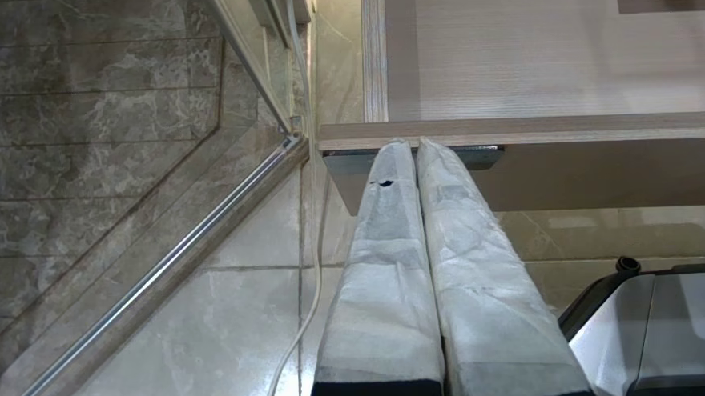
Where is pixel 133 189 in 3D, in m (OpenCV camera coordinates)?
(-0.301, -0.013, 0.721)

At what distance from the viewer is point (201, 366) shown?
27.00 inches

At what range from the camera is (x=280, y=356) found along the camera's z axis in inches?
26.98

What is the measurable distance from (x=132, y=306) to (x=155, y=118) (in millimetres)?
264

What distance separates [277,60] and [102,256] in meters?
0.351

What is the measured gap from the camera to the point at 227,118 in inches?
29.34

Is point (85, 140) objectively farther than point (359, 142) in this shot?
Yes

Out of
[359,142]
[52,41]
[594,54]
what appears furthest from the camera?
[52,41]

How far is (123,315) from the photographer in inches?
26.42

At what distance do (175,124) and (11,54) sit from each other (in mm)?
285

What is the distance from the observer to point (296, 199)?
727 mm

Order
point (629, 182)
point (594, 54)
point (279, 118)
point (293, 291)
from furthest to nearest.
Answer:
point (293, 291), point (279, 118), point (594, 54), point (629, 182)

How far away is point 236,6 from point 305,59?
31.6cm

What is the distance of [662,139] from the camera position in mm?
259

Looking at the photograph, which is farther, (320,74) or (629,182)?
(320,74)

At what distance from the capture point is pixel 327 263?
706mm

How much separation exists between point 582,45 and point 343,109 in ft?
1.171

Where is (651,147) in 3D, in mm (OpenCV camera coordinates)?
(159, -27, 270)

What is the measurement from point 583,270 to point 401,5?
43.1 centimetres

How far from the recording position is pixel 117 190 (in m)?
0.721

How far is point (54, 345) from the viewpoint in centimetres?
68.3

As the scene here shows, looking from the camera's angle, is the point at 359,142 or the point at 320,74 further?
the point at 320,74

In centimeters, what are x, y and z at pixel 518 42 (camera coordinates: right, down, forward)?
(15.6, -14.7, 47.9)
